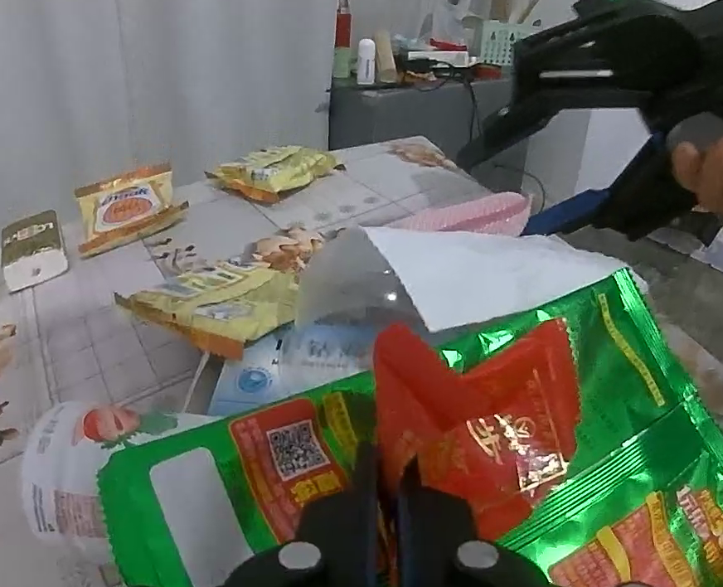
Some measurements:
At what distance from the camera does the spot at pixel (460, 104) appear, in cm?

114.1

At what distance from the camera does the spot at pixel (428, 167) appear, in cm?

50.6

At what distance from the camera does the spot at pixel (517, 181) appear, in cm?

143.1

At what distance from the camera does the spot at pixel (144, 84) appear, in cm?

87.8

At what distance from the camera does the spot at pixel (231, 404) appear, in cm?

21.9

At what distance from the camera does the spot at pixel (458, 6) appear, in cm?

129.1

